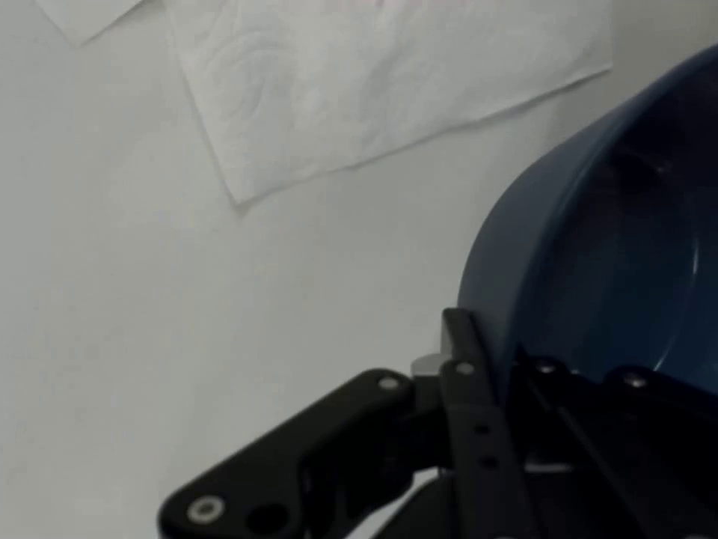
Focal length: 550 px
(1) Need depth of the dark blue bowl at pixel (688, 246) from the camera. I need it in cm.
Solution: 21.4 cm
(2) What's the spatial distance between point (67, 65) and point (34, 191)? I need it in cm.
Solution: 4.7 cm
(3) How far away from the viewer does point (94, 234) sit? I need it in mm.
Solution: 215 mm
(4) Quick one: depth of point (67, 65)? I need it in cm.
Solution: 19.3 cm
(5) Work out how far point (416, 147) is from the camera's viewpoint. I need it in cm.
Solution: 23.4 cm
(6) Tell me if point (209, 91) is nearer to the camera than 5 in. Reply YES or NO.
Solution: NO
